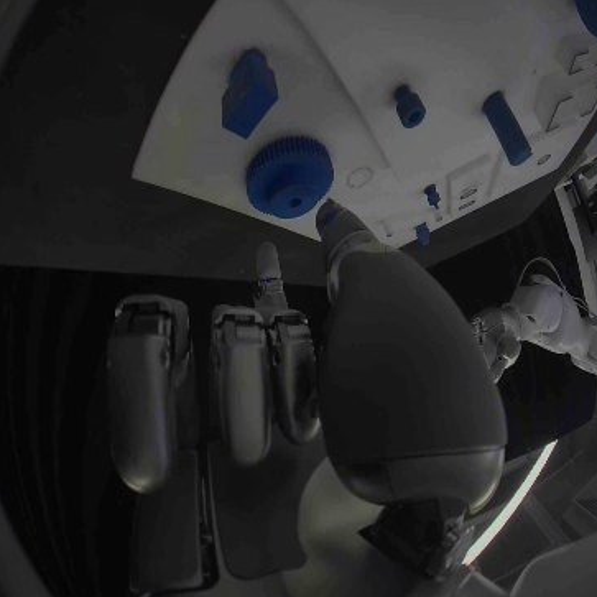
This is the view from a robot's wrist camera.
Depth-wise, the spot at pixel (339, 106) exceeds the spot at pixel (306, 71) by 20 mm.
The z-distance from the camera to the spot at pixel (191, 119) is 90 mm.
Seen from the camera, the spot at pixel (286, 63) lies at a depth of 77 mm.
